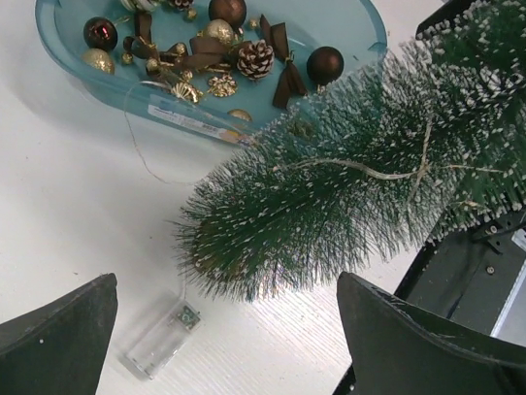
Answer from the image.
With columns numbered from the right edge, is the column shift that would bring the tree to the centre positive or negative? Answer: positive
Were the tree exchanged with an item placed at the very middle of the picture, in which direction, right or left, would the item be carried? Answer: right
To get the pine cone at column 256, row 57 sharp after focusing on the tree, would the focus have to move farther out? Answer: yes
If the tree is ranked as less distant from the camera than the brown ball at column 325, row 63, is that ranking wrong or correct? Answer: correct
